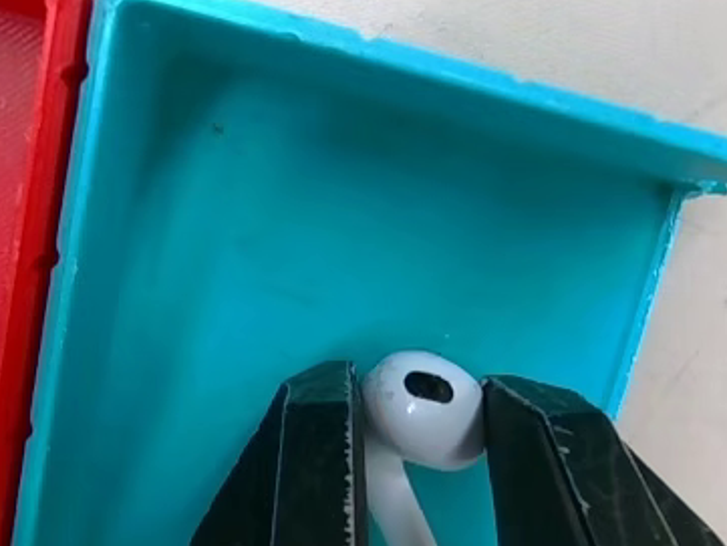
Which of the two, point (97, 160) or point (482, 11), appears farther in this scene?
point (482, 11)

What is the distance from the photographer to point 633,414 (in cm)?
12.1

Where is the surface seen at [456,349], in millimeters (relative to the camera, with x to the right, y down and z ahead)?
(13, 11, 114)

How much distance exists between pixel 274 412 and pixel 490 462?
0.094 ft

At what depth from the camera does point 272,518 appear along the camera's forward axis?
66mm

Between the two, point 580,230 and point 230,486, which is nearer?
point 230,486

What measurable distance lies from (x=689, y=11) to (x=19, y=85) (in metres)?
0.090

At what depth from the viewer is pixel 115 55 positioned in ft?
0.250

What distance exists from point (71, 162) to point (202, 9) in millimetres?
20

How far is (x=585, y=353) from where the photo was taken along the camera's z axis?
11.9cm

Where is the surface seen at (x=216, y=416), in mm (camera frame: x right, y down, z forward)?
(-20, 20, 108)

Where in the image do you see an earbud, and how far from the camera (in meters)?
(421,405), 0.093 meters

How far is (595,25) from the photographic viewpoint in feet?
0.367

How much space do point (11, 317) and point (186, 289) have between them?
0.025 meters

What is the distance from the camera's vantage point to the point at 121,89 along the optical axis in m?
0.082

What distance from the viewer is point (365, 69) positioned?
0.085 m

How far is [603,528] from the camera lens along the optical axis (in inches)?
2.59
